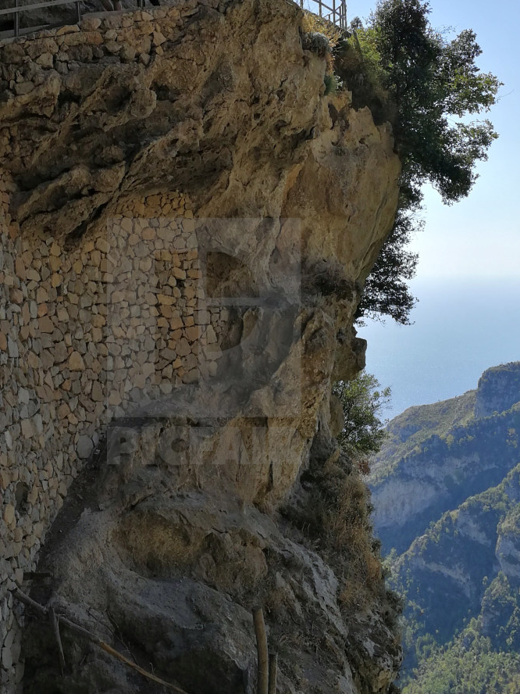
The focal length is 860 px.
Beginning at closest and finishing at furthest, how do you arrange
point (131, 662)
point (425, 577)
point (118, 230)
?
point (131, 662) → point (118, 230) → point (425, 577)

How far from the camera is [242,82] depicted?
11.3 m

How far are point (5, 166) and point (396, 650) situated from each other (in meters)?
10.3

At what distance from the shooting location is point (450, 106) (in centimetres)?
2116

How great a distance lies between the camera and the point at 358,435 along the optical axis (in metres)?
22.7

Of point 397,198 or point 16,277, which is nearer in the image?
point 16,277

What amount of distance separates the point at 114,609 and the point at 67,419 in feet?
7.38

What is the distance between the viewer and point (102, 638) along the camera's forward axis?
8742 mm

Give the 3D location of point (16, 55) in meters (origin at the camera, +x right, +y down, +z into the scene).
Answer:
(-2.53, -3.02, 8.66)

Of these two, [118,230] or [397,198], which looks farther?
[397,198]

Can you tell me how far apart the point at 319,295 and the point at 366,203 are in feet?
14.5

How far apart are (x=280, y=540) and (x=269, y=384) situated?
2.21 metres

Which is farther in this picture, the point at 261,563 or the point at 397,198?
the point at 397,198

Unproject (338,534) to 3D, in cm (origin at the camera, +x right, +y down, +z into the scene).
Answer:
(128, 309, 1454)

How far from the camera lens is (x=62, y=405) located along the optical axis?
396 inches

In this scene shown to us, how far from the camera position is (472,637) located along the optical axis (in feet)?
229

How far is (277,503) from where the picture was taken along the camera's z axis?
13515 mm

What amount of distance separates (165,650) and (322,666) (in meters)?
3.08

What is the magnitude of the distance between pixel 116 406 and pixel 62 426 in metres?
1.23

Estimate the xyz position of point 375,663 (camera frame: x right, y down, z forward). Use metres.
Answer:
(1.69, 4.64, 13.06)

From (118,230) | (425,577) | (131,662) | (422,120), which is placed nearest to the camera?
(131,662)

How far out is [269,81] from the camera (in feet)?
38.7

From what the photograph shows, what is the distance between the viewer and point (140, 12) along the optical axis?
9.86 m
